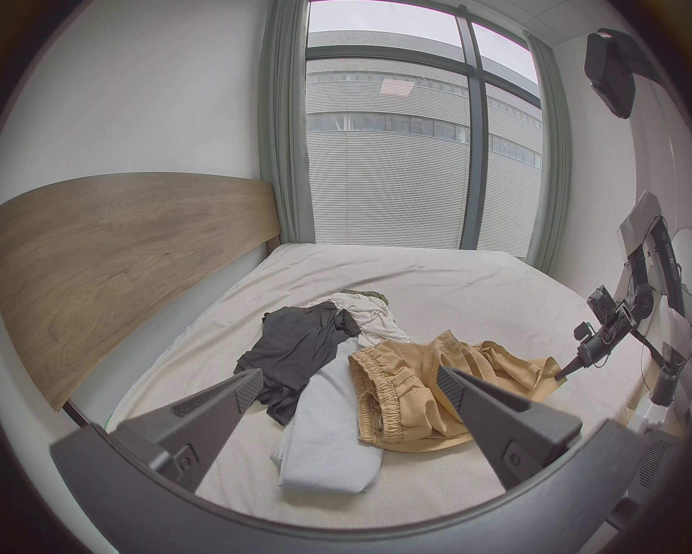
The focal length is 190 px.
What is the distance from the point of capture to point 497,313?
0.562 metres

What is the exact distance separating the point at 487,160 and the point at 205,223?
1905 mm

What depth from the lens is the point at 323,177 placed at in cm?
134.9

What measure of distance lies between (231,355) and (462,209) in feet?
6.050

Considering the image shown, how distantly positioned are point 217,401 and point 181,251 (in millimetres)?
676

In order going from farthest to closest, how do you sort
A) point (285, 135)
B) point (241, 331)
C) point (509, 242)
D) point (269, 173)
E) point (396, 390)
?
point (509, 242) > point (269, 173) > point (285, 135) > point (241, 331) > point (396, 390)

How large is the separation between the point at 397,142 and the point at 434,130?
34.5 cm

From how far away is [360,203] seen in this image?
142.2 cm

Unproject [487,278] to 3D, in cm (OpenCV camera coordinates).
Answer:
(75.4, 0.7, 84.8)

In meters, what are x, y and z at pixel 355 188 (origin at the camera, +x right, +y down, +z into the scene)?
(0.076, -0.700, 1.380)

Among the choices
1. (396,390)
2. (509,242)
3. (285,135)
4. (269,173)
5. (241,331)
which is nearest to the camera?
(396,390)

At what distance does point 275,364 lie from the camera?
355 mm

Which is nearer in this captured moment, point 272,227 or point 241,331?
point 241,331

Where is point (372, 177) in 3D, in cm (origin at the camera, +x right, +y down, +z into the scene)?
(20.8, -78.2, 134.8)

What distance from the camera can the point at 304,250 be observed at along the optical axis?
1.211m

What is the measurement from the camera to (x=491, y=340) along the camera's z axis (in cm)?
45.2

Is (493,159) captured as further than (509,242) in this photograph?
No

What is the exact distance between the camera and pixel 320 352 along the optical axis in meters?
0.401

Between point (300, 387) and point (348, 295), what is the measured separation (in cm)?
37.3

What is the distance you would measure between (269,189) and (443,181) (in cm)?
137.5

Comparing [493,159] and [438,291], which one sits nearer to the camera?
[438,291]

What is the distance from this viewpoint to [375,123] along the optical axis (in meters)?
1.182

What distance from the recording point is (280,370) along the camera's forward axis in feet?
1.127
